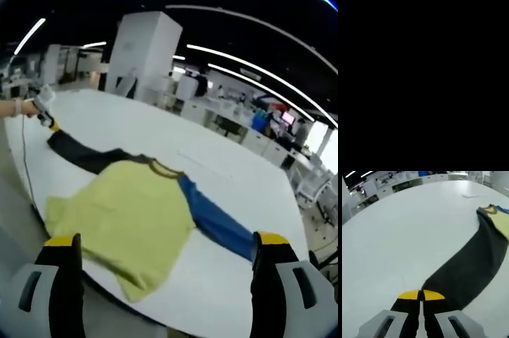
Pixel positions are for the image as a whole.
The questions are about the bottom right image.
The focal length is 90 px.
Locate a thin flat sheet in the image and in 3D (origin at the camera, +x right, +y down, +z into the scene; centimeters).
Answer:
(470, 196), at (29.7, -36.8, 40.5)

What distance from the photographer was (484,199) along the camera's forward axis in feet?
1.227

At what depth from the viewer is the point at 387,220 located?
1.164ft

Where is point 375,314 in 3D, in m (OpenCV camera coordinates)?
(-0.115, 0.144, 0.143)

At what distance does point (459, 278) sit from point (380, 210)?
59.8 cm

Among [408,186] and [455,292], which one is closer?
[455,292]

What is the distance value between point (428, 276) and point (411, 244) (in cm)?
10.9

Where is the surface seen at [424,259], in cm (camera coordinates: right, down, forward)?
(-0.2, 1.3, 20.9)

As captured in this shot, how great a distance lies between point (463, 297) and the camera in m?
0.140

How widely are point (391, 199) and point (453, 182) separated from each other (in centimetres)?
72.1

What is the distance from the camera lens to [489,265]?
0.165 m

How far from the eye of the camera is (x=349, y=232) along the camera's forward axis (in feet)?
1.382

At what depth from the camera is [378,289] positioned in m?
0.179

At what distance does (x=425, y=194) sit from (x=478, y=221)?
41.1cm

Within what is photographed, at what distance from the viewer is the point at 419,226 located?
0.285 m

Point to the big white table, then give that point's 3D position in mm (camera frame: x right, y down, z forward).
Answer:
(396, 235), at (-99, -66, 280)

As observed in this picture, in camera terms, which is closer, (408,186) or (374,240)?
(374,240)

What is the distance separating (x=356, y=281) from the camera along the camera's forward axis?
200 mm

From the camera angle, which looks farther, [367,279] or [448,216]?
[448,216]

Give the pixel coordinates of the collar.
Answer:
(489, 209)
